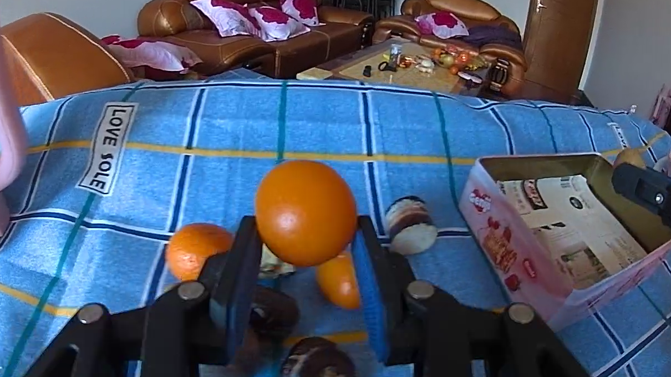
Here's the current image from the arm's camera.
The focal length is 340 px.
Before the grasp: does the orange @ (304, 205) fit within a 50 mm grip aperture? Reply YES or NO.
YES.
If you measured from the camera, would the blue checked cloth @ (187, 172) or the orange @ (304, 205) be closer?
The orange.
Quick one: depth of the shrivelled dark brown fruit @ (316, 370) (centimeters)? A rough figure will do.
13 cm.
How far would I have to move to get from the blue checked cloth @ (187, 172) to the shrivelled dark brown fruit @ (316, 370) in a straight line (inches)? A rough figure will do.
7 in.
